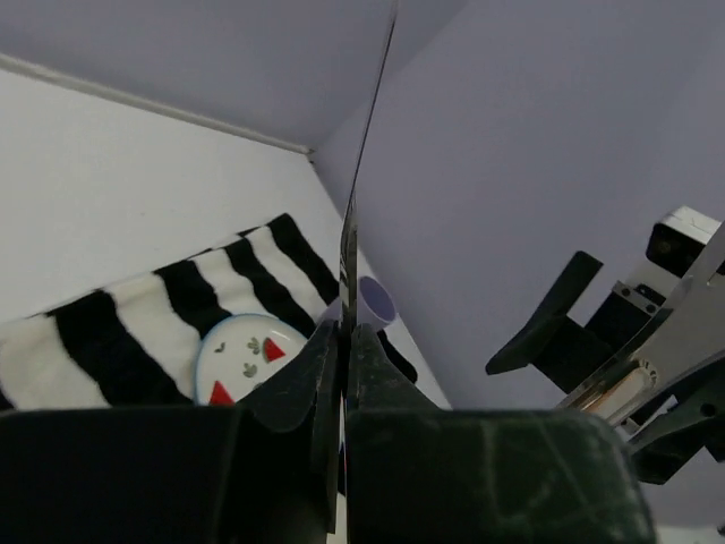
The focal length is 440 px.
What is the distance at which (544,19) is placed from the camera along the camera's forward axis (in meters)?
0.77

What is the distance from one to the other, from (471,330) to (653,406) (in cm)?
55.0

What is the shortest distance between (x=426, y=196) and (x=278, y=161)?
30.2 centimetres

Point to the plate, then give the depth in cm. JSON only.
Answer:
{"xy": [240, 338], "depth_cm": 52.0}

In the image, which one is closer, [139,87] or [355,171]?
[139,87]

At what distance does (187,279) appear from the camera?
19.70 inches

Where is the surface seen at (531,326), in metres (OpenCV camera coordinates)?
(0.122, 0.036, 0.326)

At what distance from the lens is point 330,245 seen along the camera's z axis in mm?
825

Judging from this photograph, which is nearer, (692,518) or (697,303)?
(697,303)

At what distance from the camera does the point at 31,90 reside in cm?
50.5

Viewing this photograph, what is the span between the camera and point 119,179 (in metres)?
0.53

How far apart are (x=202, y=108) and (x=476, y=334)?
2.114ft

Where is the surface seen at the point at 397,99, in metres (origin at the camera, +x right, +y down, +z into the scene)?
(0.065, -0.373, 0.919)

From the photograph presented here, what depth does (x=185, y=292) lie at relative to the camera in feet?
1.61

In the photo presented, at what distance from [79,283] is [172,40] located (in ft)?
1.26

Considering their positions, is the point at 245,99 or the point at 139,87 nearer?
the point at 139,87

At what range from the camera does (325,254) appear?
794 millimetres

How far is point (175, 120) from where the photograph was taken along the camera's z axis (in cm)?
68.0
